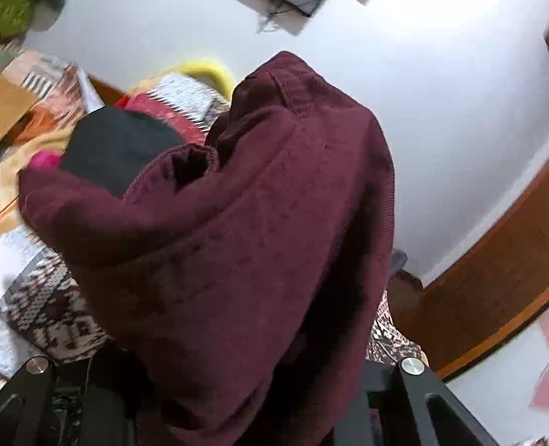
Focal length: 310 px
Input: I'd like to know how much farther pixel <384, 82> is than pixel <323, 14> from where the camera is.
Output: Roughly 0.7 ft
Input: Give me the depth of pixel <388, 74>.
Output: Roughly 4.3 ft
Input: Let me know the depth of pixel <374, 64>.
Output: Roughly 4.2 ft
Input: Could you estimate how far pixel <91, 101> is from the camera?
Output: Roughly 2.3 ft
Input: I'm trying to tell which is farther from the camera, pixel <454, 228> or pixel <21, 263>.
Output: Pixel <454, 228>
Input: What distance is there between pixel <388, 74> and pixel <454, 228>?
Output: Roughly 4.1 ft
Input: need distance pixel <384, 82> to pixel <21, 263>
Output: Roughly 5.1 ft
